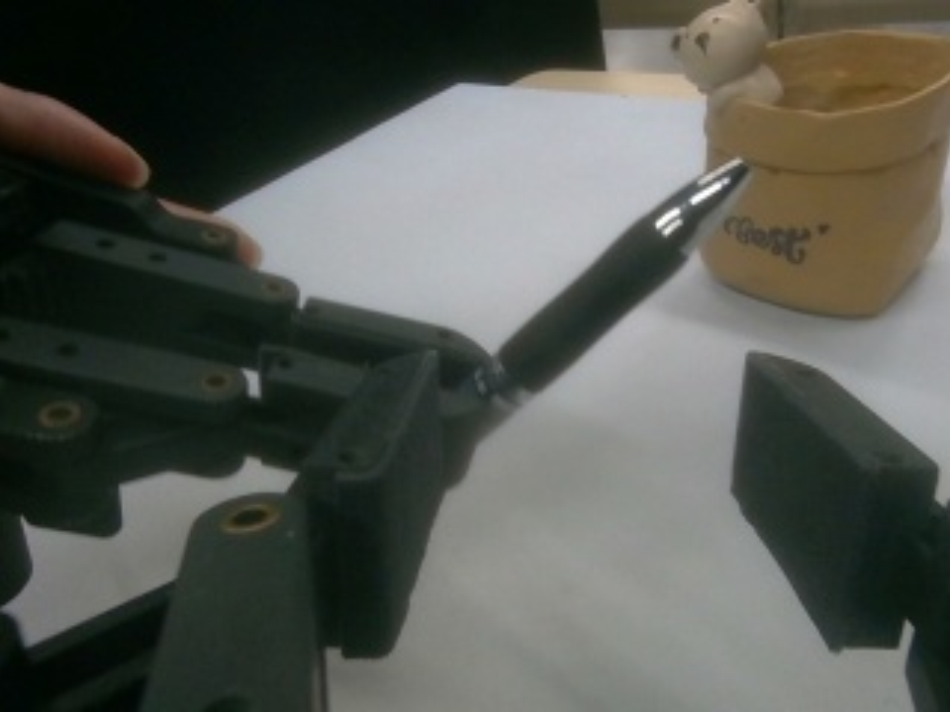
How much length does the black pen have? A rough figure will do. Reply in plain English.
I'd say 6 cm.
